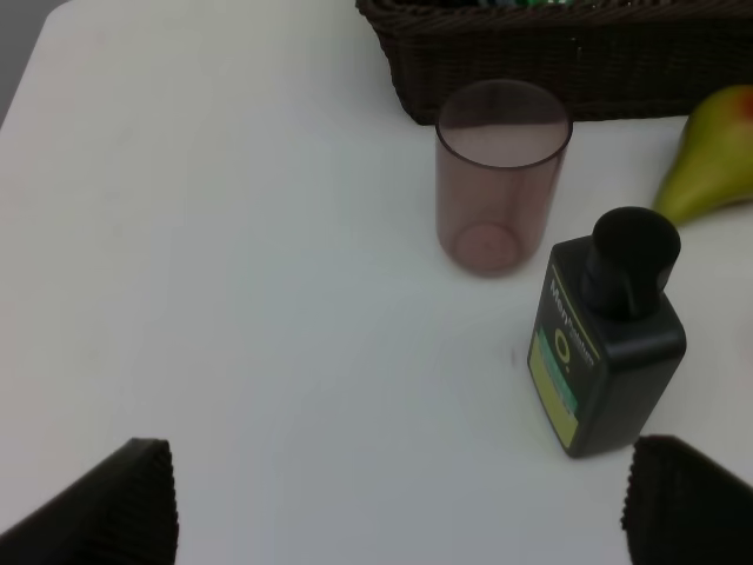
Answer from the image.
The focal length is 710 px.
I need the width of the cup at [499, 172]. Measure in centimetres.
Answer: Approximately 6 cm.
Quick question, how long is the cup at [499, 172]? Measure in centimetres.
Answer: I'd put the cup at [499, 172] at 11 cm.
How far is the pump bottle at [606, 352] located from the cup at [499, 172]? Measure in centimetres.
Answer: I get 11 cm.
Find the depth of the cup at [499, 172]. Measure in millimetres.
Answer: The cup at [499, 172] sits about 334 mm away.
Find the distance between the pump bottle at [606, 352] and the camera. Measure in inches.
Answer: Maybe 11 in.
